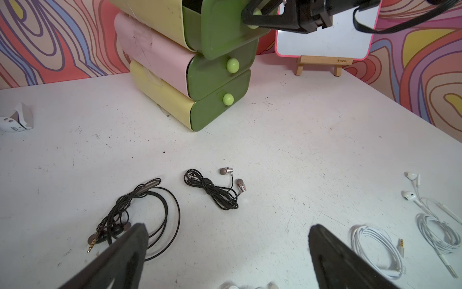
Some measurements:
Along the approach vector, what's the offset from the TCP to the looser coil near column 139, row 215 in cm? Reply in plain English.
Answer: Projected onto the approach axis, the distance from the fingertips to the looser coil near column 139, row 215 comes to 10.2 cm.
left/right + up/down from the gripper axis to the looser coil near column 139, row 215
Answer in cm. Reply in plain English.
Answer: The in-plane displacement from the gripper axis to the looser coil near column 139, row 215 amounts to 13.4 cm left and 10.6 cm down.
